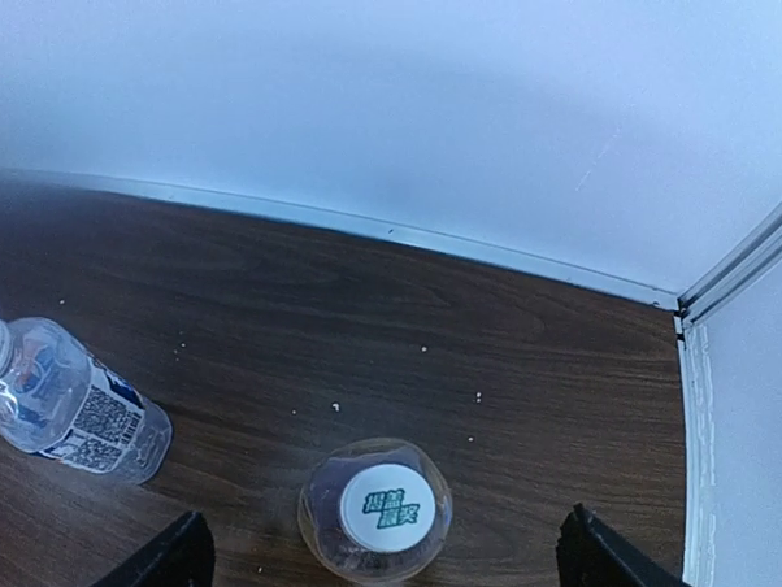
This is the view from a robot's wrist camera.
Is the bottle near <53, 401> lost if only the right half of the frame is kept?
a: yes
b: no
a: yes
If the white cap near <389, 505> drifted to the left in the image and the bottle near <53, 401> didn't move, would the two get closer horizontally?
a: no
b: yes
b: yes
